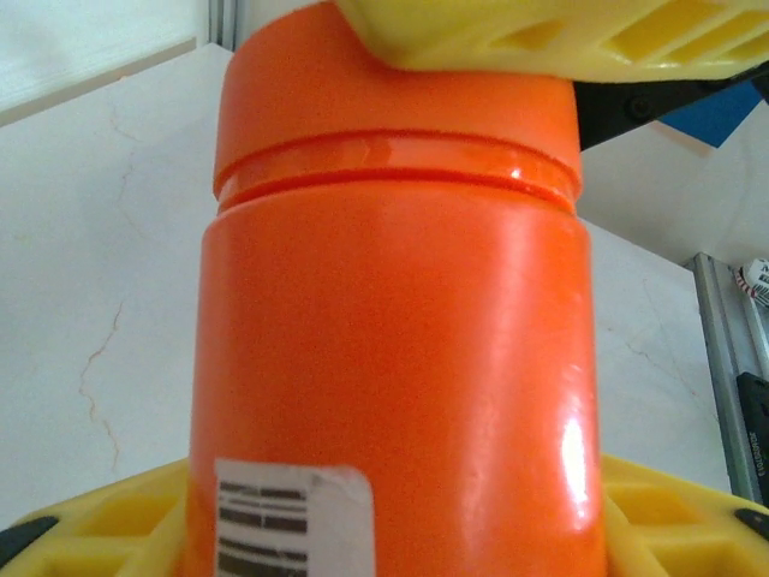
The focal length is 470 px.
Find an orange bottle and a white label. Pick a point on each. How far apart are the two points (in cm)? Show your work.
Orange bottle: at (397, 349), depth ~ 5.0 cm
White label: at (294, 523), depth ~ 5.1 cm
Offset in the image plane ~ 2.2 cm
Depth offset = 5.1 - 5.0 = 0.1 cm
Distance = sqrt(offset in the image plane**2 + depth offset**2) = sqrt(2.2**2 + 0.1**2) = 2.2 cm
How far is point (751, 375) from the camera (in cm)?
47.8
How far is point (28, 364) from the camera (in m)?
0.292
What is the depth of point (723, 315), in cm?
54.7
